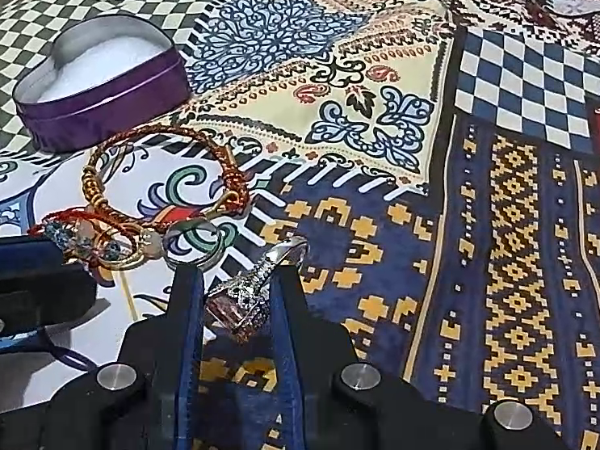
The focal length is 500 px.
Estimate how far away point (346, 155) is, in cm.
20.0
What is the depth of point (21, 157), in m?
0.28
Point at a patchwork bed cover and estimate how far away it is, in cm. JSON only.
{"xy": [438, 86], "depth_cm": 23.9}
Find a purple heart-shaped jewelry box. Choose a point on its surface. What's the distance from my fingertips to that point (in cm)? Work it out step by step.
Where the fingertips would meet: at (232, 296), depth ≈ 12.9 cm
Purple heart-shaped jewelry box: at (143, 93), depth ≈ 26.8 cm
Forward = object depth - fingertip depth = 26.8 - 12.9 = 13.9 cm
Right of the fingertips ≈ -4.7 cm
Down from the fingertips ≈ -7.2 cm
Distance = √(forward² + right² + down²) = √(13.9² + (-4.7)² + (-7.2)²) = 16.3 cm
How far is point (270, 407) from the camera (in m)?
0.12
